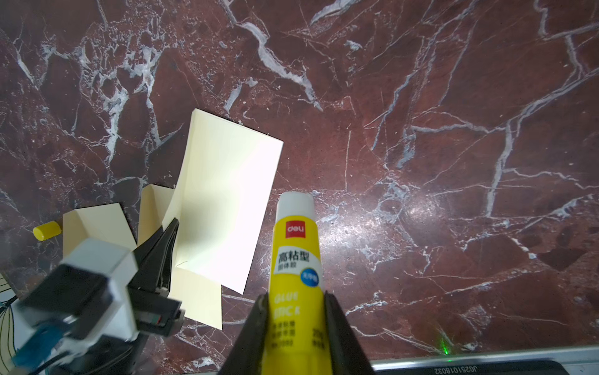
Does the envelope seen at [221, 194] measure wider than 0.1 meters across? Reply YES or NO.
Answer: YES
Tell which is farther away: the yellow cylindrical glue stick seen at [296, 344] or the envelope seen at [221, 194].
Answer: The envelope
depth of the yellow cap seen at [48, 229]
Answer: 0.378 meters
